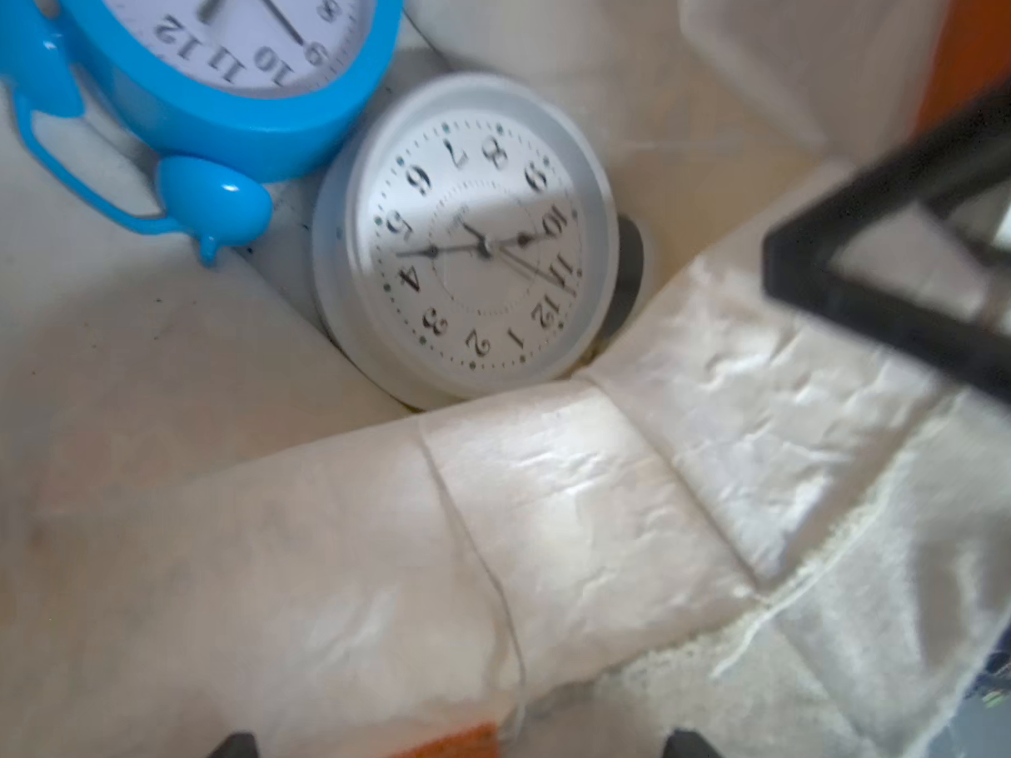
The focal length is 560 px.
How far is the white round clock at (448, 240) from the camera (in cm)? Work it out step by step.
Physical size ~ 11.2 cm
Edges: (316, 274), (611, 199)
Apparent size = sqrt((611 - 316)**2 + (274 - 199)**2) = 304 px
Depth = focal length * physical size / apparent size = 560 * 11.2 / 304 = 20.6 cm
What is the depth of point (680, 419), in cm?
13.6
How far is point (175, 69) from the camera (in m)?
0.16
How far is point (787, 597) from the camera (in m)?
0.11
